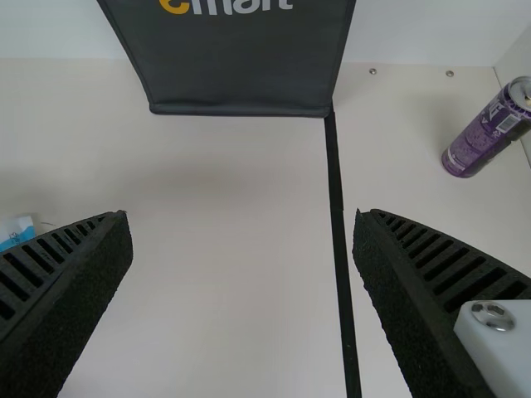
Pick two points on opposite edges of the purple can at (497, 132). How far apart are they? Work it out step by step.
Actual size ≈ 5.1 cm
Edge pixels: (479, 114), (509, 144)
Size in the image = √((509 - 479)² + (144 - 114)²) = 42 px
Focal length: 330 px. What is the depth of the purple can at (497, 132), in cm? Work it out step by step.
Depth = focal length · actual size / size in the image = 330 · 5.1 / 42 = 40.1 cm
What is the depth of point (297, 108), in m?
0.533
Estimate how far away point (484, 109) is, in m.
0.414
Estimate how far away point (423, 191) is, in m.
0.486
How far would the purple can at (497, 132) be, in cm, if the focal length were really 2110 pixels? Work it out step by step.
Depth = focal length · actual size / size in the image = 2110 · 5.1 / 42 = 256.2 cm
